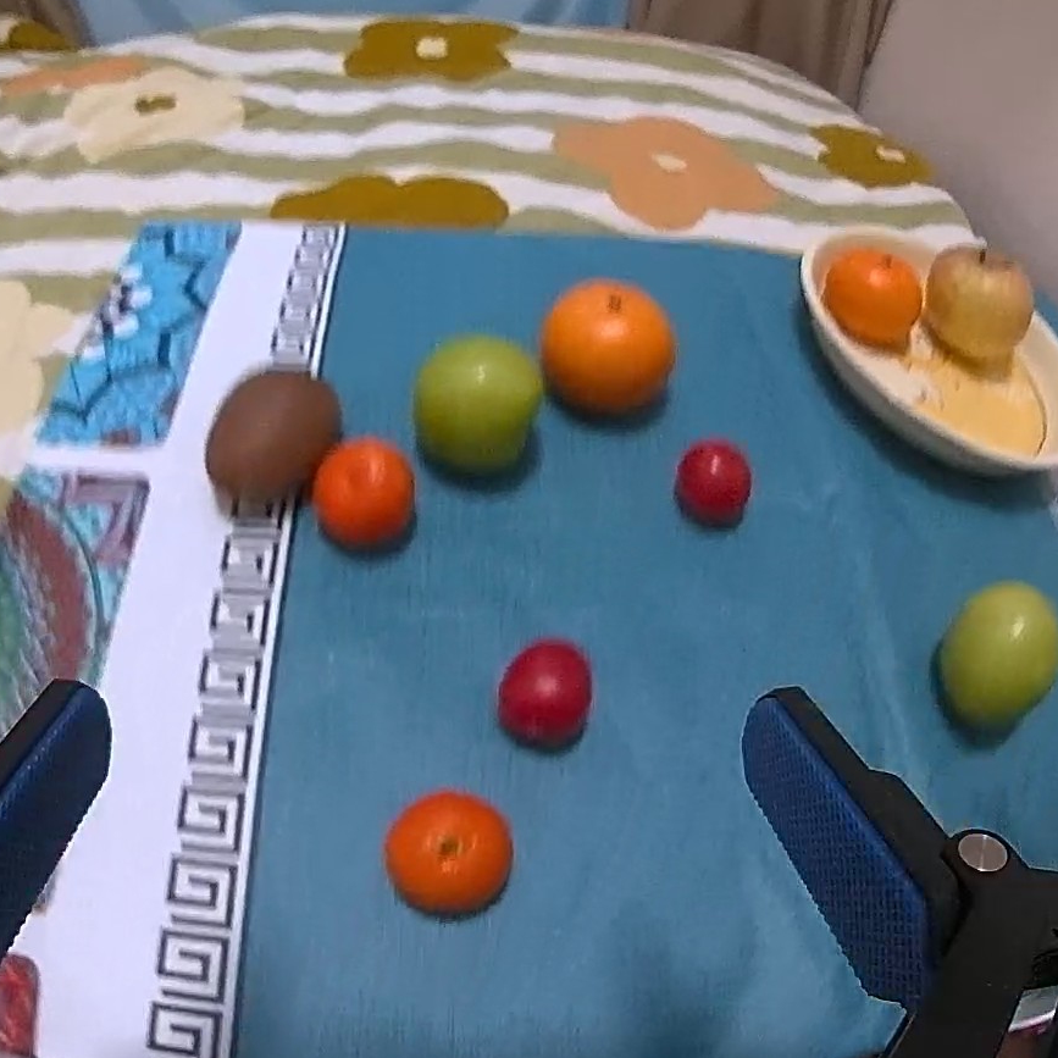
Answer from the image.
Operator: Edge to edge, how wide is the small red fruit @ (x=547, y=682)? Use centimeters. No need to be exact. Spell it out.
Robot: Three centimetres
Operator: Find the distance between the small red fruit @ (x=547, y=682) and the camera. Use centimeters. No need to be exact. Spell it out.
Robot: Twenty-three centimetres
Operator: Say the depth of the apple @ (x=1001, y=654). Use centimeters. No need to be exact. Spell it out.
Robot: Twenty-one centimetres
